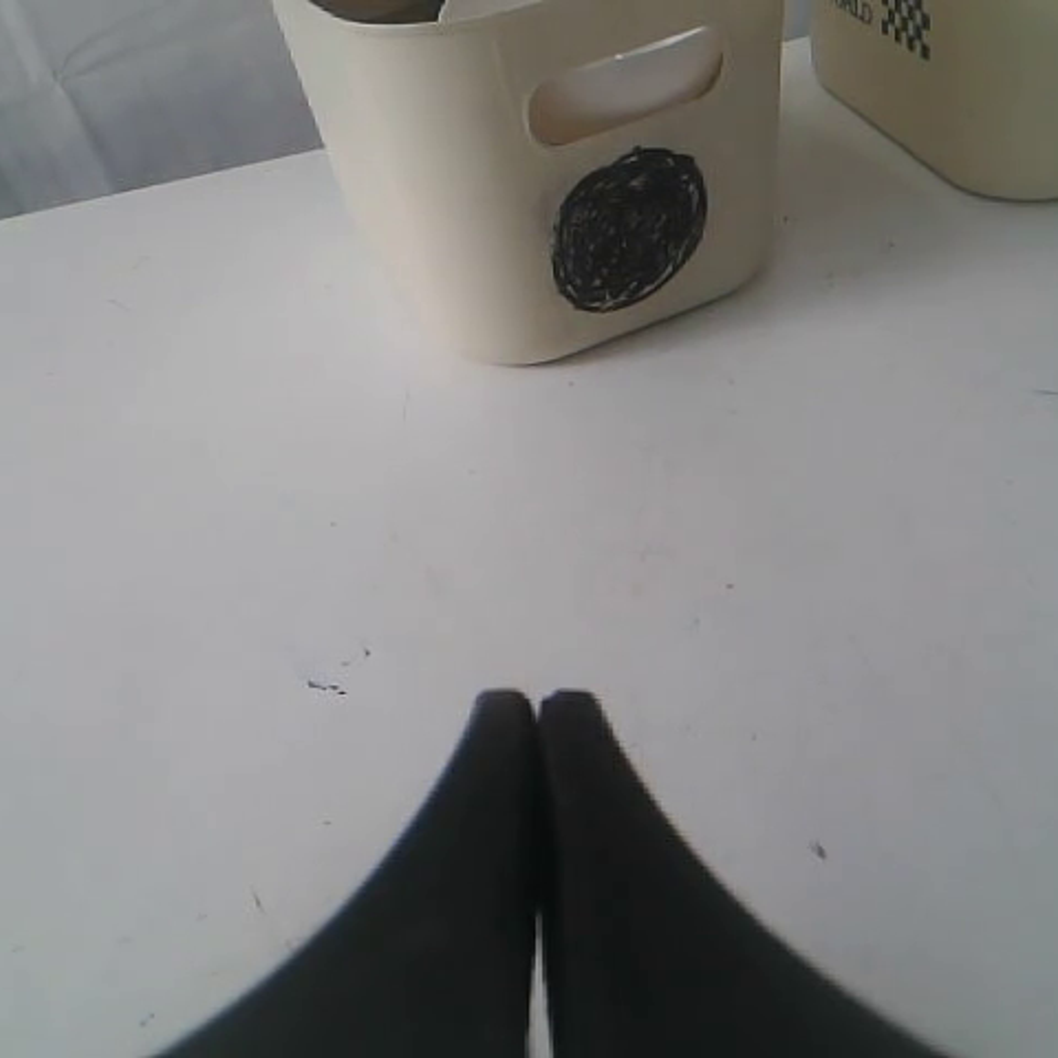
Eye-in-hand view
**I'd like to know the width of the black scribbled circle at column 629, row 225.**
A grasp on the black scribbled circle at column 629, row 225 requires a jaw opening of about 0.069 m.

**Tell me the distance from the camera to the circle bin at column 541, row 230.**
The distance between the lens and the circle bin at column 541, row 230 is 0.416 m.

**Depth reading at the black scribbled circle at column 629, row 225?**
The scene depth at the black scribbled circle at column 629, row 225 is 0.430 m.

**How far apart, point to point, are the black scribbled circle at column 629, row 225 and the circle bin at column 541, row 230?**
Between the black scribbled circle at column 629, row 225 and the circle bin at column 541, row 230, the distance is 0.038 m.

